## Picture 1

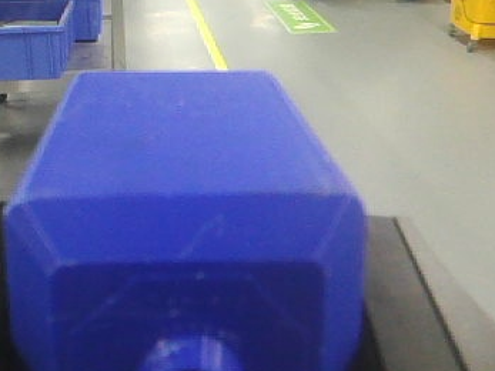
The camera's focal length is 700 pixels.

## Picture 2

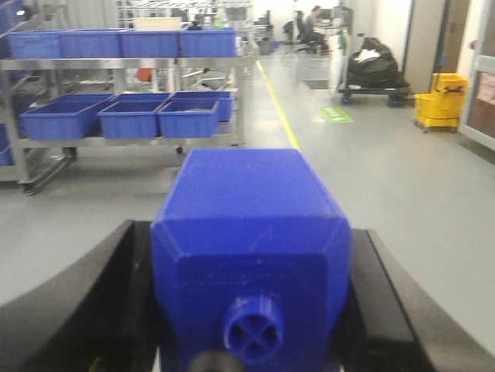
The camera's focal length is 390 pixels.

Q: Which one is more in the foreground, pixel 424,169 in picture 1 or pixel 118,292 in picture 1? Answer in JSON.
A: {"estimate": "pixel 118,292 in picture 1"}
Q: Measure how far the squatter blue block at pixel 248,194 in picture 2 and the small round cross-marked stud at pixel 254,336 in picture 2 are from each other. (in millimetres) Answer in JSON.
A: {"estimate_mm": 31}
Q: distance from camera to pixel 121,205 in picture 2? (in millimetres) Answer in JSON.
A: {"estimate_mm": 2475}
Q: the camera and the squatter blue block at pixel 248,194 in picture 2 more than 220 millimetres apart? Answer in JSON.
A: {"estimate": false}
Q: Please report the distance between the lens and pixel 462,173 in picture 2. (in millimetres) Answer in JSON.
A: {"estimate_mm": 2840}
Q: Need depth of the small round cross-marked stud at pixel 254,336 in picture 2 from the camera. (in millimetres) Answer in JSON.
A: {"estimate_mm": 80}
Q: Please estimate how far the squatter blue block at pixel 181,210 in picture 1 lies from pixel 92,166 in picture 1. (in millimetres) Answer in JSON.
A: {"estimate_mm": 15}
